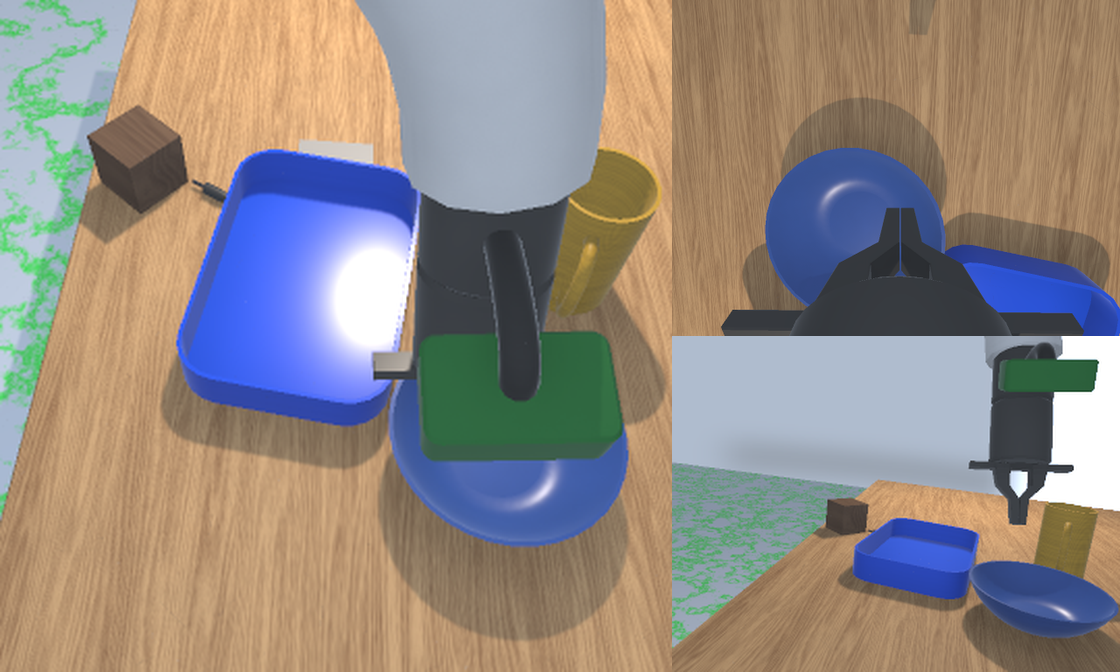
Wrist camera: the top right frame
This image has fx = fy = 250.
<question>If I'm looking through this camera, how far away is the bowl at 840,215, in mm?</question>
<answer>247</answer>
<question>Please compute the straight-line distance between the bowl at 840,215 and the point at 825,264. Give it in mm.</question>
<answer>52</answer>
<question>What's the range from the camera to the point at 825,264, in mm?</question>
<answer>247</answer>
<question>how far is the point at 728,14 from the point at 810,220 in real life
Give it in mm.</question>
<answer>212</answer>
<question>Depth of the point at 846,248 from the viewer, in mm?</question>
<answer>251</answer>
<question>Between the point at 674,323 and the point at 788,256, what's the distance, in mm?</question>
<answer>198</answer>
<question>What depth does the camera see the point at 674,323 at, in mm?</question>
<answer>290</answer>
